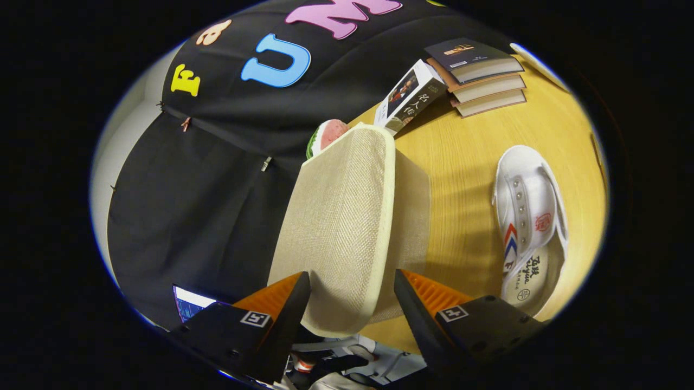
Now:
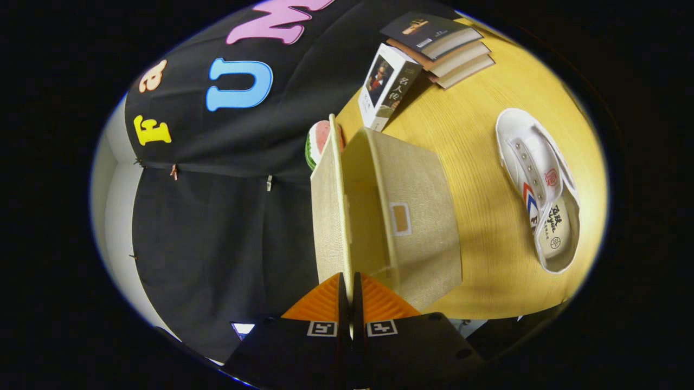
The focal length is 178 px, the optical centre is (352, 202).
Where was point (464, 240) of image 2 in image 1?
[429, 269]
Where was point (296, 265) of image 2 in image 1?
[259, 251]
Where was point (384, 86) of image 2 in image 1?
[403, 99]
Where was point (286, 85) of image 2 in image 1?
[317, 77]
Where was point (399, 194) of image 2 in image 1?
moved
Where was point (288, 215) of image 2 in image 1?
[271, 200]
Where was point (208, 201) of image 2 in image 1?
[202, 163]
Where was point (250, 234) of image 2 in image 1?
[227, 207]
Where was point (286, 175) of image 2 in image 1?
[284, 161]
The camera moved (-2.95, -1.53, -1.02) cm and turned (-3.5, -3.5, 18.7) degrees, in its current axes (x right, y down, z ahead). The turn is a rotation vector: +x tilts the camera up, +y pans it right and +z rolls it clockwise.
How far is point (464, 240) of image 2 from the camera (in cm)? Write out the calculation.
Match in image 1: (429, 269)
Lens distortion: too large to triangulate
Depth by eye ≈ 26.5 cm
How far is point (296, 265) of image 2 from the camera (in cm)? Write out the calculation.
Match in image 1: (259, 251)
Lens distortion: too large to triangulate
Depth by eye ≈ 100.3 cm
